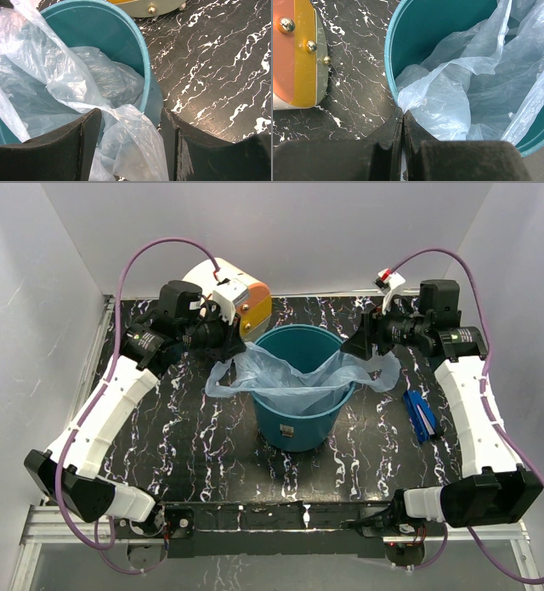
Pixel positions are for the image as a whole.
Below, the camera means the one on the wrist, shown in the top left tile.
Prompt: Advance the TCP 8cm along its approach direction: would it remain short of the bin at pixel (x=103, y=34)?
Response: Yes

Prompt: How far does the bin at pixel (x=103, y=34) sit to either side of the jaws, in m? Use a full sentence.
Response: Lining my fingers up with the bin at pixel (x=103, y=34) takes a sideways move of 0.053m left.

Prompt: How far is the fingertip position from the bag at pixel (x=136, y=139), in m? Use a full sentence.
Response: The bag at pixel (x=136, y=139) lies roughly 0.029m from the fingertips.

